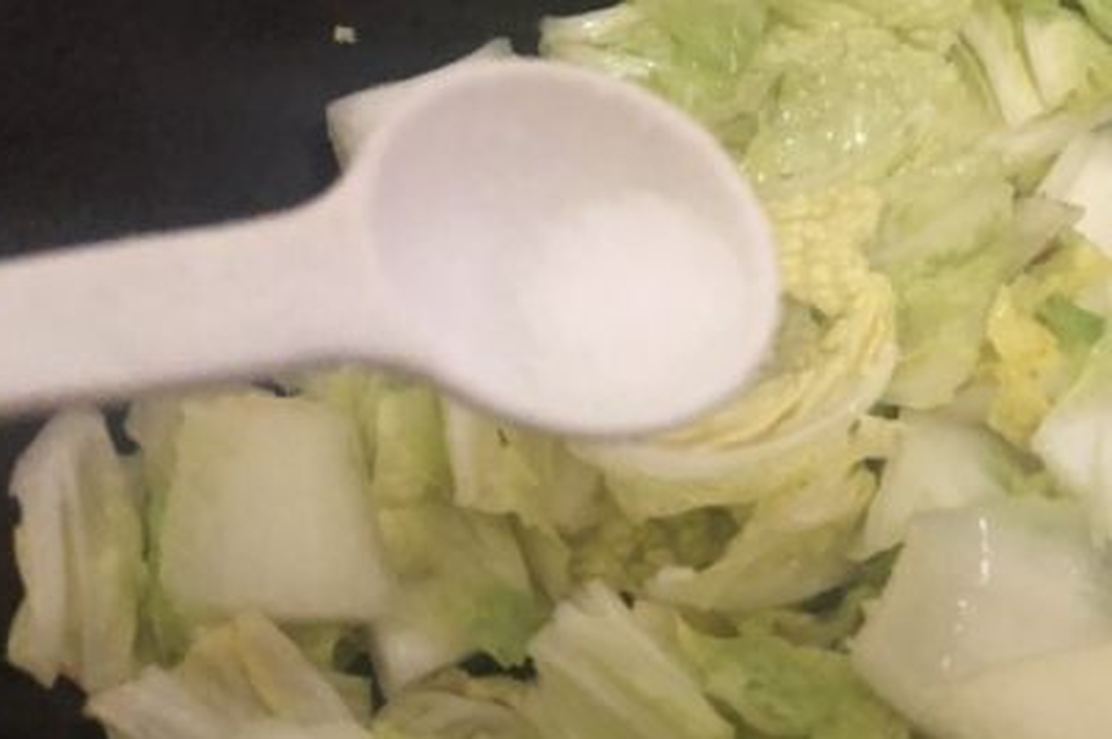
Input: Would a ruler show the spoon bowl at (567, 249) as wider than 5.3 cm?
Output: No.
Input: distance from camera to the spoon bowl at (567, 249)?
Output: The distance between the lens and the spoon bowl at (567, 249) is 30.9 cm.
